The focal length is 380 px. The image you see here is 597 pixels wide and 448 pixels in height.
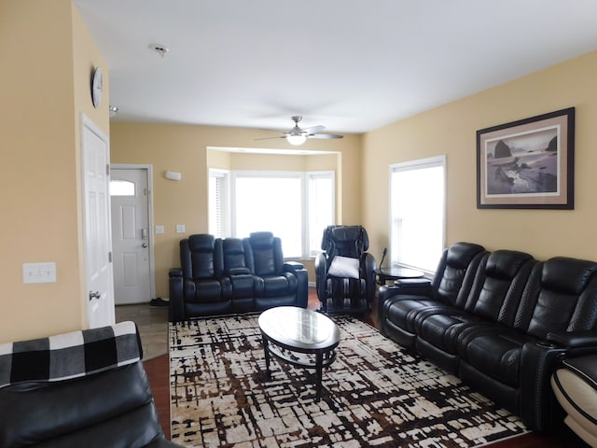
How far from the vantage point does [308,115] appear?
5.04 m

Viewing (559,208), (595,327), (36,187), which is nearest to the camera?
(36,187)

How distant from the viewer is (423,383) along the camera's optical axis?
3.20 metres

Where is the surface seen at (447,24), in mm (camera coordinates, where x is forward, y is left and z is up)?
(2486, -966, 1293)

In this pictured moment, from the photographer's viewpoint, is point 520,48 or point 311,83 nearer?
point 520,48

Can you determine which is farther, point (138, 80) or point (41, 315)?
point (138, 80)

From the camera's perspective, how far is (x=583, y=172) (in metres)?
3.07

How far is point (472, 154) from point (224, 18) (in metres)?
2.98

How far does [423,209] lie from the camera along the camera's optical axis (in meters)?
5.05

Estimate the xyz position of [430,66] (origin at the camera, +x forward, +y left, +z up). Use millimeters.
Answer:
(3264, -1125, 1339)

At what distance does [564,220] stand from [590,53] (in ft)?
4.33

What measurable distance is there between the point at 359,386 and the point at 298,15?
2.78 metres

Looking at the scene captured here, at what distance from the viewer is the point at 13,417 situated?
1562 millimetres

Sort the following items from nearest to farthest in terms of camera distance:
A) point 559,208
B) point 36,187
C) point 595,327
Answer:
1. point 36,187
2. point 595,327
3. point 559,208

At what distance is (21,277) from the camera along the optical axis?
208 centimetres

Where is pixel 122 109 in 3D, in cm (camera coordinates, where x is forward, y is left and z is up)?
(468, 215, 140)

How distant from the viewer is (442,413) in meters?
2.75

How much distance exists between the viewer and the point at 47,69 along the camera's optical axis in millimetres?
2078

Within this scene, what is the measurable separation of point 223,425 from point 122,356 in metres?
1.07

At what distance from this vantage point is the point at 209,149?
19.9 feet

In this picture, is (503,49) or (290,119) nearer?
(503,49)

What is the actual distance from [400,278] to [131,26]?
357 centimetres

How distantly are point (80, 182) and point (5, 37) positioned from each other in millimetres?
809
